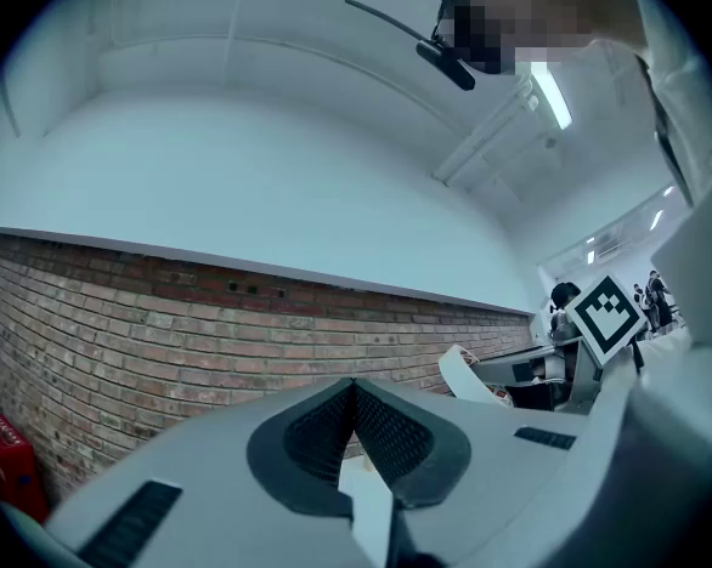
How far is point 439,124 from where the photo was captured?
150.6 centimetres

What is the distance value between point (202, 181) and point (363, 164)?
1053 mm

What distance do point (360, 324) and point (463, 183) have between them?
261.7cm

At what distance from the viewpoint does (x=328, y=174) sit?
39.51 inches

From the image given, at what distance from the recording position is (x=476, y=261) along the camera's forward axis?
1.479 m

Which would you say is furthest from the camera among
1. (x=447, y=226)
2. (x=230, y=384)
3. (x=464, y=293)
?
(x=447, y=226)

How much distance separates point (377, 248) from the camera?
93.5 cm

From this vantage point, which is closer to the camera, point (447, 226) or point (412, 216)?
point (412, 216)

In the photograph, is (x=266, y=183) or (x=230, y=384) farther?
(x=266, y=183)

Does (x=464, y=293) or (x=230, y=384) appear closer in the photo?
(x=230, y=384)

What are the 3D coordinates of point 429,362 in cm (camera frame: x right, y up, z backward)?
(42.9, -45.9, -97.5)

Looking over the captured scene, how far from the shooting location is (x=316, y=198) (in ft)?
2.893

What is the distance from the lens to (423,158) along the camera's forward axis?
190.8 cm

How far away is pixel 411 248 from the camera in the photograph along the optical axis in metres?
1.075

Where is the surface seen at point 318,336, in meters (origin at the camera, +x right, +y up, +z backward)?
(-0.161, -0.229, -0.766)

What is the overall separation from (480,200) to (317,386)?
3.436 meters

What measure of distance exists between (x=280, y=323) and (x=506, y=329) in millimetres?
2132

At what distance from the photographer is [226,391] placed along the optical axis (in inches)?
20.67

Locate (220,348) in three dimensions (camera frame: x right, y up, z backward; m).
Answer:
(-0.507, -0.241, -0.574)

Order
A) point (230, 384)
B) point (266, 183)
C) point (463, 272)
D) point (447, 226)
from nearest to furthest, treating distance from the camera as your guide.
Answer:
point (230, 384) < point (266, 183) < point (463, 272) < point (447, 226)

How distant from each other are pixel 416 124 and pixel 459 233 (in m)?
1.283

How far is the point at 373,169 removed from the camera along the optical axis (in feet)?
4.135

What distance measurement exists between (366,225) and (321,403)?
97.2 centimetres
